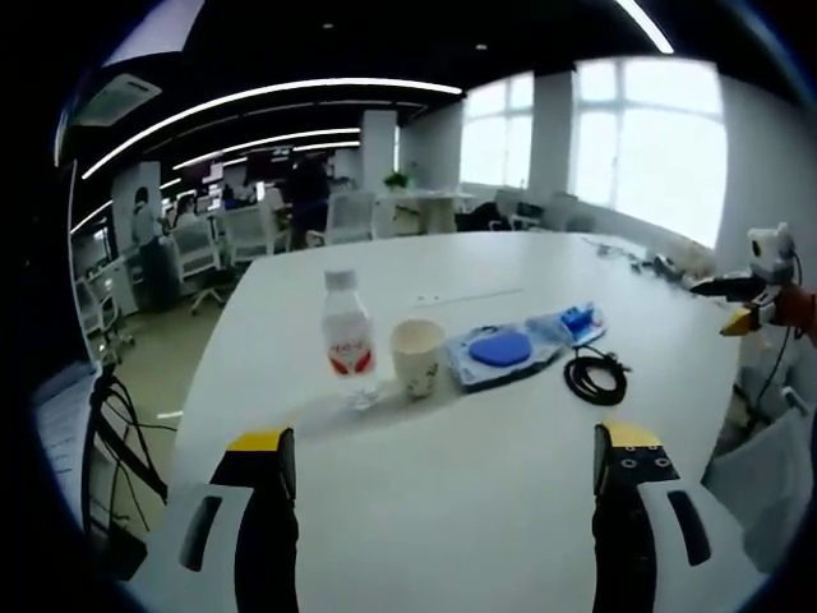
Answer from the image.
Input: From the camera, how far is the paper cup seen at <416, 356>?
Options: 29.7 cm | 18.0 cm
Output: 29.7 cm
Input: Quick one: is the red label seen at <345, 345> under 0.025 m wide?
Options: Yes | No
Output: No
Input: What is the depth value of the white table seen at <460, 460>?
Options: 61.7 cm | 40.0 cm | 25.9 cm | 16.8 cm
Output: 25.9 cm
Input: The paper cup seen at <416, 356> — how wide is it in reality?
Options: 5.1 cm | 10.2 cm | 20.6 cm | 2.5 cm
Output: 5.1 cm
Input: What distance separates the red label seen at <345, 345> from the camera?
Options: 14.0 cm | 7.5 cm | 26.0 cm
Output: 26.0 cm
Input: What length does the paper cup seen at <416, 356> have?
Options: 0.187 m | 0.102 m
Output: 0.102 m
